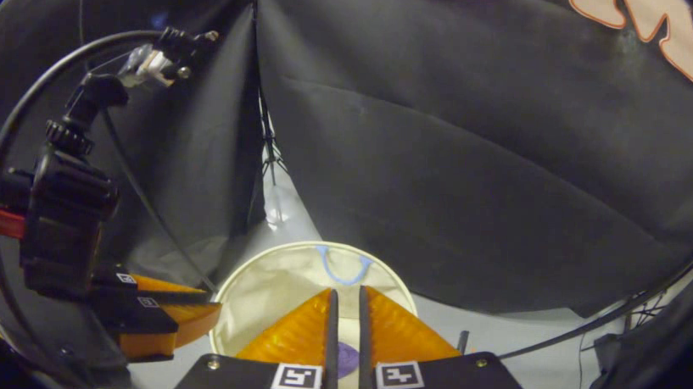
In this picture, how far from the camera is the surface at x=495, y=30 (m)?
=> 0.316 m.
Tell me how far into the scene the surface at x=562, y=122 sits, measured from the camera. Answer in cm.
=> 33.4 cm.
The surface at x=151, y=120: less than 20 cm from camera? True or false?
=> False.
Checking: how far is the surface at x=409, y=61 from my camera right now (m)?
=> 0.428 m.
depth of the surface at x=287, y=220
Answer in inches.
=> 36.5 in.
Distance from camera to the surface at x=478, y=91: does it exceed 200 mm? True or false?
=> True.
